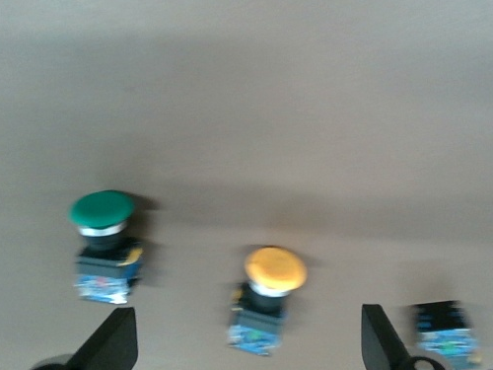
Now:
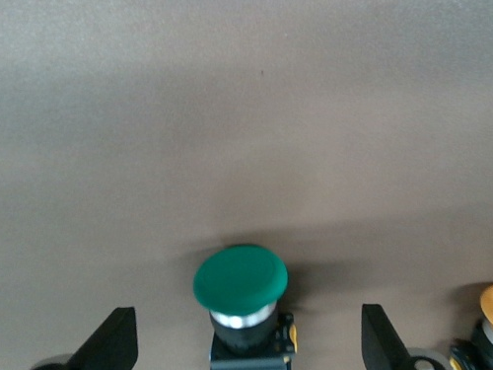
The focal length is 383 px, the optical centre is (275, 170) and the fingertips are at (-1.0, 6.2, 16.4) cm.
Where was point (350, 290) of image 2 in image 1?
[179, 234]
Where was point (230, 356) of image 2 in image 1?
[89, 255]
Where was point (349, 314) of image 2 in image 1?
[179, 250]
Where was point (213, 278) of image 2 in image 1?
[84, 207]
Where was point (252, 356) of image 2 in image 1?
[103, 257]
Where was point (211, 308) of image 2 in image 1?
[77, 223]
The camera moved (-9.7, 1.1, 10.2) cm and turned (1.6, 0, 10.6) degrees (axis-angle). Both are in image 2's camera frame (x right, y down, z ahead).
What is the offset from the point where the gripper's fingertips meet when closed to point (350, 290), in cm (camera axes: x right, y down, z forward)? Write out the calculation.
Match in image 1: (179, 234)
Lens distortion: small
With the camera's turn undone = (179, 234) rotated by (-1.6, 0, -10.6) degrees = (193, 262)
Disparity in x = 193 - 350 = -157 px
Pixels from centre = 193 - 275 = -82 px
Depth = (focal length · move right - pixels from centre · move ahead) / disparity = (383 · (-9.7) - (-82) · 10.2) / (-157) = (-3715.1 - (-836.4)) / (-157) = -2878.7 / (-157) = 18.3 cm
Right of the camera = (x - centre x) · depth / focal length = (350 - 275) · 18.3 / 383 = 3.6 cm
Down from the camera = (y - centre y) · depth / focal length = (290 - 170) · 18.3 / 383 = 5.7 cm
Offset = (right, down, depth) - fingertips = (3.6, 5.7, 18.3) - (-1.0, 6.2, 16.4) = (4.6, -0.5, 1.9) cm
Between the fingers? no
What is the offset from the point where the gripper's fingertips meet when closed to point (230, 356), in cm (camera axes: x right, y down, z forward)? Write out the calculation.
Match in image 1: (89, 255)
Lens distortion: small
With the camera's turn undone = (89, 255) rotated by (-1.6, 0, -10.6) degrees = (107, 299)
Disparity in x = 107 - 230 = -123 px
Pixels from centre = 107 - 275 = -168 px
Depth = (focal length · move right - pixels from centre · move ahead) / disparity = (383 · (-9.7) - (-168) · 10.2) / (-123) = (-3715.1 - (-1713.6)) / (-123) = -2001.5 / (-123) = 16.3 cm
Right of the camera = (x - centre x) · depth / focal length = (230 - 275) · 16.3 / 383 = -1.9 cm
Down from the camera = (y - centre y) · depth / focal length = (356 - 170) · 16.3 / 383 = 7.9 cm
Offset = (right, down, depth) - fingertips = (-1.9, 7.9, 16.3) - (-1.0, 6.2, 16.4) = (-0.9, 1.7, -0.1) cm
Between the fingers? maybe
